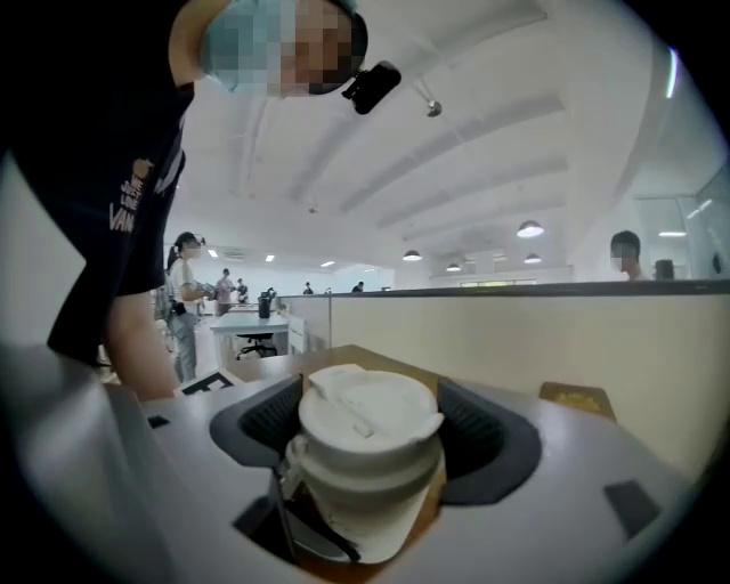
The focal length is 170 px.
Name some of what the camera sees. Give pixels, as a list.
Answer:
- lid (368,410)

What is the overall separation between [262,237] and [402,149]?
336.4 cm

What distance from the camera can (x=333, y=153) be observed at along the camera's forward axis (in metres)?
2.484

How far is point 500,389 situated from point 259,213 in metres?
4.612

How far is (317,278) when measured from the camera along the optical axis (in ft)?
16.058

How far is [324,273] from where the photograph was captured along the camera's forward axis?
16.334ft

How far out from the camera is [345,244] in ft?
14.835

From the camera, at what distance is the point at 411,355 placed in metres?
0.614

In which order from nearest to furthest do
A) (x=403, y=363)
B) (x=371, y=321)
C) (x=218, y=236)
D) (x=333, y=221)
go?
(x=403, y=363), (x=371, y=321), (x=218, y=236), (x=333, y=221)

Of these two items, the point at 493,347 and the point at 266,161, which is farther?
the point at 266,161

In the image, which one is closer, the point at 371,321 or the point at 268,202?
the point at 371,321

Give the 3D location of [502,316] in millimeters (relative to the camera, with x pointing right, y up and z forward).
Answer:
(347, -61, 377)

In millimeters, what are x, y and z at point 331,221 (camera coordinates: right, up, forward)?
(-964, 1864, 4255)

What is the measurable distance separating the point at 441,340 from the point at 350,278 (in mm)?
4875

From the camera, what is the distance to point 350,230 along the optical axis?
14.923 ft

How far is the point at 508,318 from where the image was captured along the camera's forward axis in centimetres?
36.5

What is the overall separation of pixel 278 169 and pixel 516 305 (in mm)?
3937

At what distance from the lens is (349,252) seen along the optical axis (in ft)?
15.142
